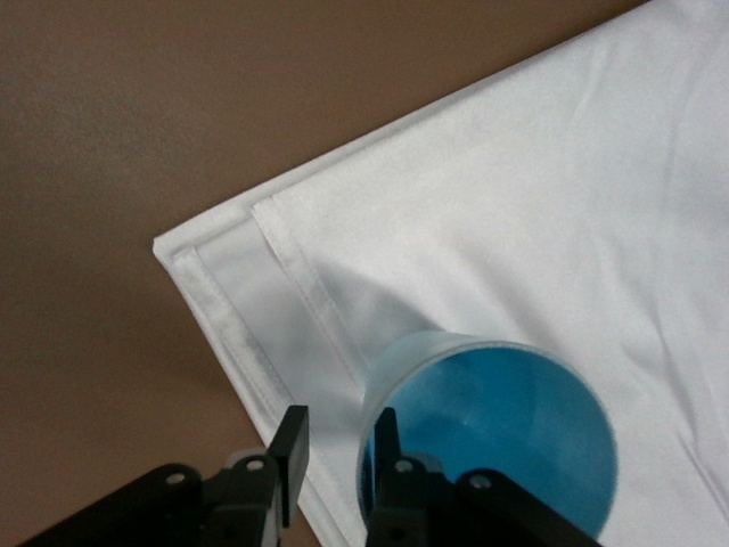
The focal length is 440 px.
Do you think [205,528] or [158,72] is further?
[158,72]

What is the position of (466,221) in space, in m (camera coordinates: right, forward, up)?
(0.047, 0.209, 0.027)

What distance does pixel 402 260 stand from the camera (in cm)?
20.3

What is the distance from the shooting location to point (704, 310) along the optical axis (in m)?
0.220

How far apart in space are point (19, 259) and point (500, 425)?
0.228 m

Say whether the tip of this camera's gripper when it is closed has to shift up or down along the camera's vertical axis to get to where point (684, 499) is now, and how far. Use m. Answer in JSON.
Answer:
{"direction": "down", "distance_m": 0.052}

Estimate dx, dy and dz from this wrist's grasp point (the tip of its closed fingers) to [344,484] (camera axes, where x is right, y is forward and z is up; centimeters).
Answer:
(-0.1, 4.6, -3.6)

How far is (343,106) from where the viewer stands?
8.08 inches

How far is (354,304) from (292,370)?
0.042m

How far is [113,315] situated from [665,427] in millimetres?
277

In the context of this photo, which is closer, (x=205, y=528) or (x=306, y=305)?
(x=205, y=528)

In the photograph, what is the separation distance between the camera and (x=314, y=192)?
0.648 ft

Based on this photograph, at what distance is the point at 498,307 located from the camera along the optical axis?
0.215 m

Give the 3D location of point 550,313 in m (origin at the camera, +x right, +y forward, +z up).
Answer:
(0.090, 0.217, -0.018)

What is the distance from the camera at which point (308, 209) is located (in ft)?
0.643

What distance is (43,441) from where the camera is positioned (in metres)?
0.205

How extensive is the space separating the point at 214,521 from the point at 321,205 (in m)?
0.136

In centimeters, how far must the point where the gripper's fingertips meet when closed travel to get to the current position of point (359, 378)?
4.5

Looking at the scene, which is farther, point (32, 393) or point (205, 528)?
point (32, 393)

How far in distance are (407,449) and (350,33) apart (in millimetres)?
195

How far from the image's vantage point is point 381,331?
0.673ft

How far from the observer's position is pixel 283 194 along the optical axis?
0.645 ft

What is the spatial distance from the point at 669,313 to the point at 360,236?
0.161 meters

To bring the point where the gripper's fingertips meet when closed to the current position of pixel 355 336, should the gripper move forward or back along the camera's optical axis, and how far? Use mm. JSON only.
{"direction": "forward", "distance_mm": 39}

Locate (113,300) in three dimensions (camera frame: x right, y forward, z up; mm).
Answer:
(-117, 201, -10)
